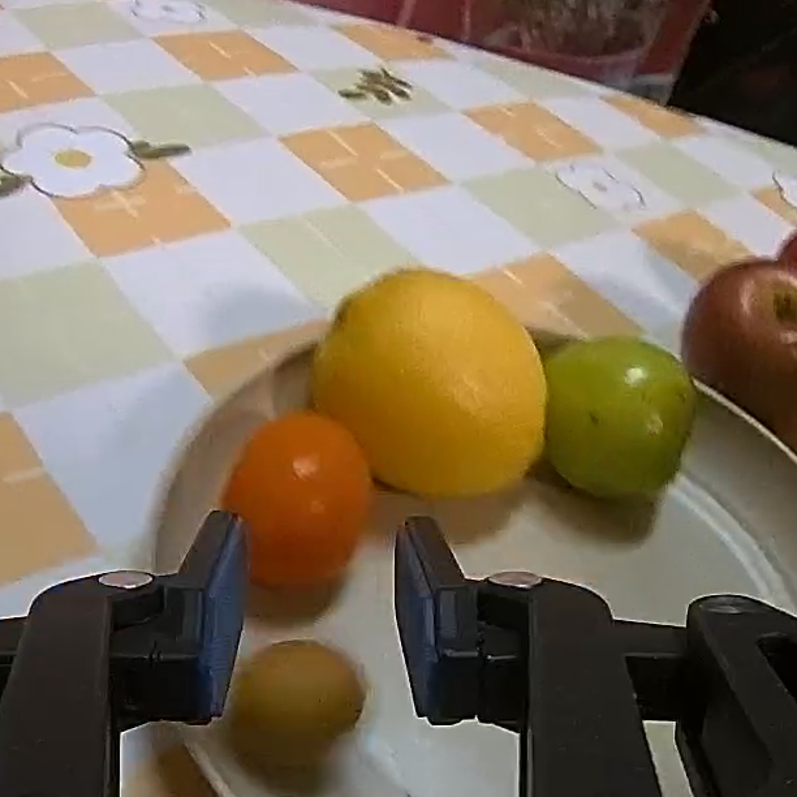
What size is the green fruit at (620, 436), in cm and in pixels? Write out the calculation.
Physical size ≈ 4.6 cm
Edge pixels: (620, 497), (622, 338)
Size in the image = √((622 - 620)² + (497 - 338)²) = 159 px
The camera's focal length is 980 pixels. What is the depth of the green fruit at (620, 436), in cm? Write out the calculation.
Depth = focal length · physical size / size in the image = 980 · 4.6 / 159 = 28.4 cm
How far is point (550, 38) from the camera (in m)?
1.27
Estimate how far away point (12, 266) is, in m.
0.33
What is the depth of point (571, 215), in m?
0.43
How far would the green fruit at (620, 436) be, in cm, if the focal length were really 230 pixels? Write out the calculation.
Depth = focal length · physical size / size in the image = 230 · 4.6 / 159 = 6.7 cm
